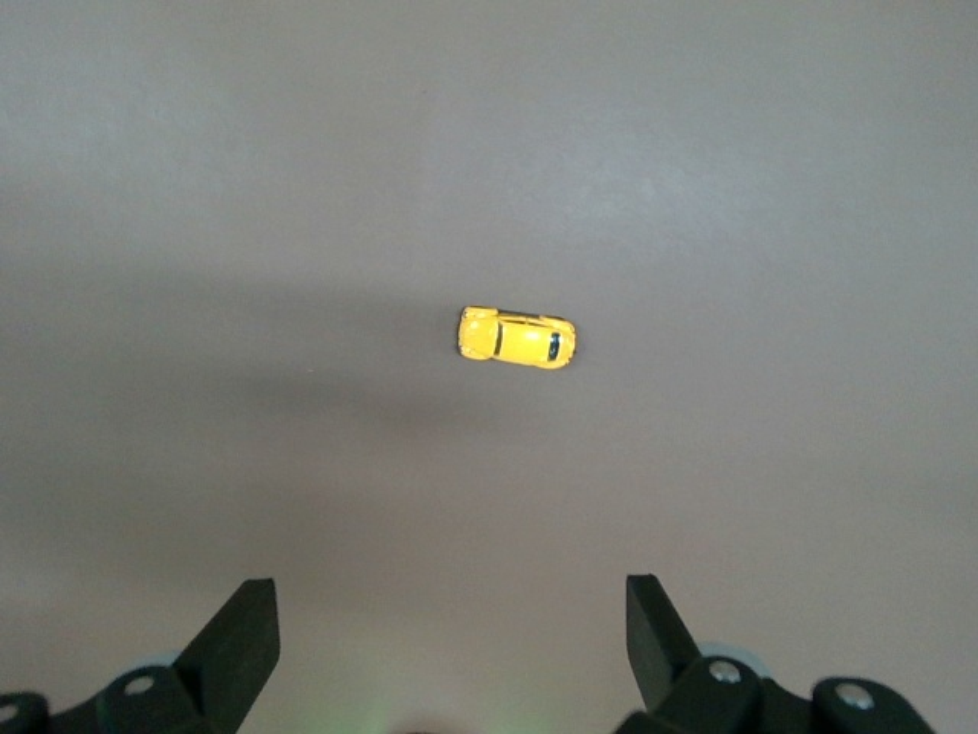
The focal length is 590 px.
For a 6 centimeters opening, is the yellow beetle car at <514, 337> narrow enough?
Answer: yes
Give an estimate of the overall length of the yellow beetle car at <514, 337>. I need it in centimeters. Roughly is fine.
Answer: about 10 centimeters
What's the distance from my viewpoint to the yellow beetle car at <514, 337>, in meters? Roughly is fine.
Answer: about 0.51 meters
